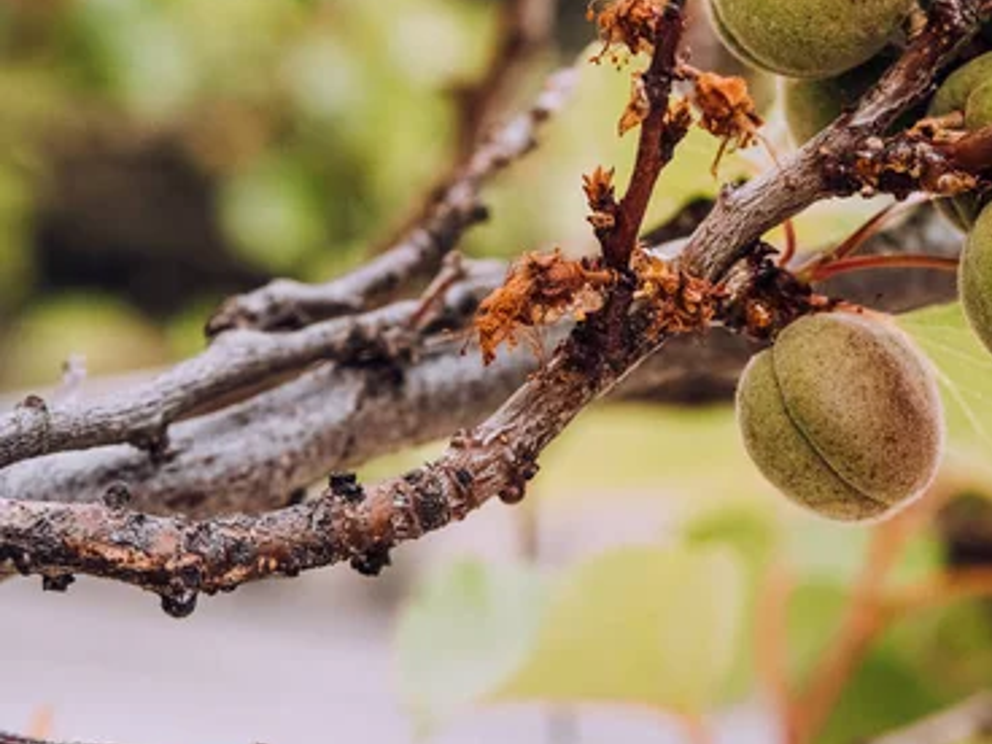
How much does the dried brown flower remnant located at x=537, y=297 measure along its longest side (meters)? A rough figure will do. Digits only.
0.02
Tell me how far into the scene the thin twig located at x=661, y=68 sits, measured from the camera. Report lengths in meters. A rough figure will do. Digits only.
0.27
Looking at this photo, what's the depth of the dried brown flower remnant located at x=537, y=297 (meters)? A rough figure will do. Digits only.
0.29
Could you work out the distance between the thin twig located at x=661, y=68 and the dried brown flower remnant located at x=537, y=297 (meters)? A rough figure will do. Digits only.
0.03
